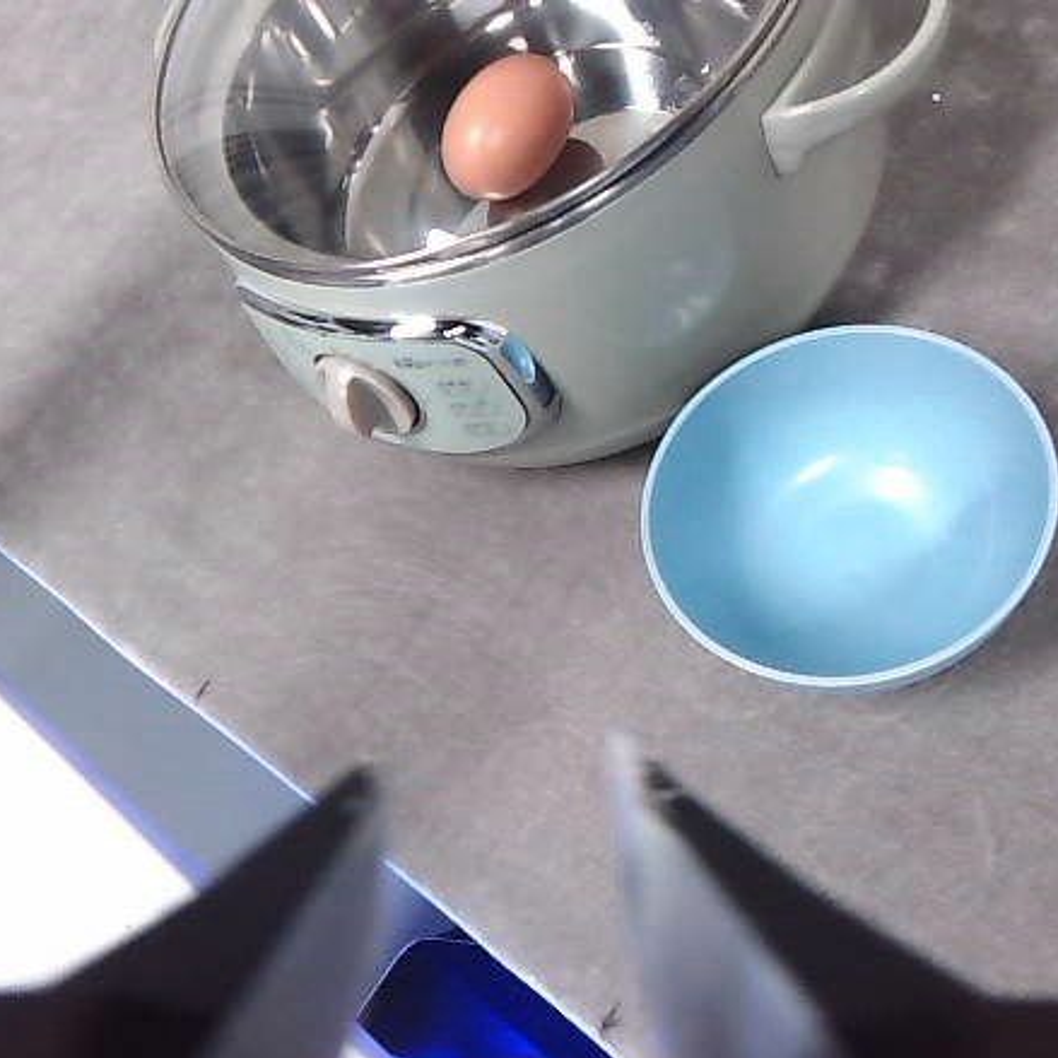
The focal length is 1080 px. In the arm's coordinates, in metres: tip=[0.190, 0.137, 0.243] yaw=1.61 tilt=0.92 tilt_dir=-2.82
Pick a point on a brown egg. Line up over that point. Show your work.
Brown egg: at (514, 114)
Going straight down, the gripper lands at: (769, 1016)
Offset right in the image ≈ -0.048 m
Offset up in the image ≈ 0.307 m
Image right, in the arm's axes = (cos(yaw), sin(yaw)) = (cos(1.61), sin(1.61)) = (-0.039, 0.999)
Image up, in the arm's axes = (-sin(yaw), cos(yaw)) = (-0.999, -0.039)
Move = offset right × image right + offset up × image up = -0.048 × (-0.039, 0.999) + 0.307 × (-0.999, -0.039) = (-0.305, -0.060) m
Target = tip + move = (0.190, 0.137) + (-0.305, -0.060) = (-0.115, 0.077) m
Length of the move = √((-0.305)² + (-0.060)²) = 0.311 m
Lined up to begin with (within 0.02 m)? 0.311 ≥ 0.02, so no
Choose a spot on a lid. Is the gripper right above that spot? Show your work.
Lid: at (300, 107)
Going straight down, the gripper lands at: (769, 1016)
Offset right in the image ≈ -0.135 m
Offset up in the image ≈ 0.335 m
Image right, in the arm's axes = (cos(yaw), sin(yaw)) = (cos(1.61), sin(1.61)) = (-0.039, 0.999)
Image up, in the arm's axes = (-sin(yaw), cos(yaw)) = (-0.999, -0.039)
Move = offset right × image right + offset up × image up = -0.135 × (-0.039, 0.999) + 0.335 × (-0.999, -0.039) = (-0.329, -0.148) m
Target = tip + move = (0.190, 0.137) + (-0.329, -0.148) = (-0.139, -0.011) m
Length of the move = √((-0.329)² + (-0.148)²) = 0.361 m
Lined up (within 0.02 m)? 0.361 ≥ 0.02, so no
